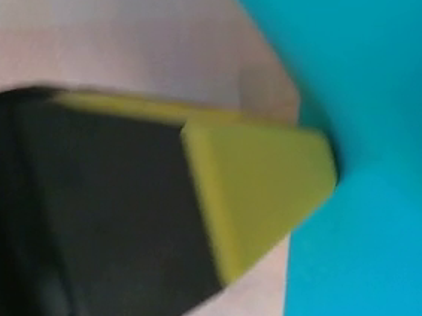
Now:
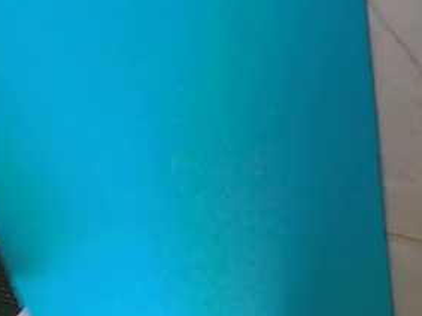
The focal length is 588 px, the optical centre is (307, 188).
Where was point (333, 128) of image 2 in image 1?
out of view
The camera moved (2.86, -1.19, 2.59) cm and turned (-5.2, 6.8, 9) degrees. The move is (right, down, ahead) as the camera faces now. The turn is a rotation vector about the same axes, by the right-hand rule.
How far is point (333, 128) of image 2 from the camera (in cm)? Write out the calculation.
Match in image 1: out of view, so can't triangulate
Depth ≈ 7.4 cm
